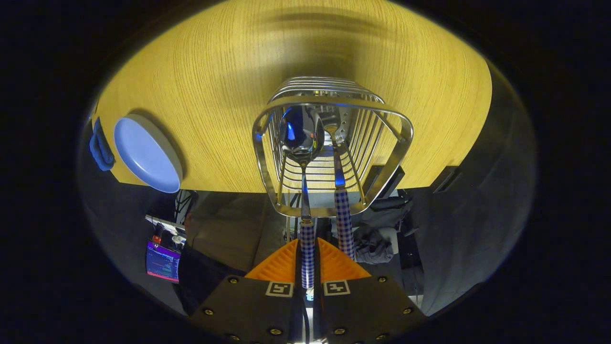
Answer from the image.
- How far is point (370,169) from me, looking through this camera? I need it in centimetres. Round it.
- About 23 cm.
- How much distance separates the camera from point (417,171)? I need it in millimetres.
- Looks like 227 mm.
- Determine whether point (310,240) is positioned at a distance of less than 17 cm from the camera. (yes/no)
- Yes
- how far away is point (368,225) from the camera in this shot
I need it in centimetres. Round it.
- About 92 cm from the camera.
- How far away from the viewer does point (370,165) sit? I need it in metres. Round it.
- It's about 0.22 m away.
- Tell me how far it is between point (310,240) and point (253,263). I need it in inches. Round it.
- My estimate is 11 in.
